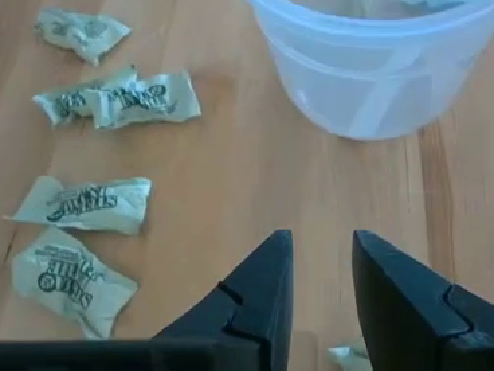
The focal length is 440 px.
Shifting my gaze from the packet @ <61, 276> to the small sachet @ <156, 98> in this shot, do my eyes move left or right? Right.
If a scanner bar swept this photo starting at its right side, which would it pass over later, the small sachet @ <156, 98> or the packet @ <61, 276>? The packet.
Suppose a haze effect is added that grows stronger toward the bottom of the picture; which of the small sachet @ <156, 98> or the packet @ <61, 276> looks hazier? The packet.
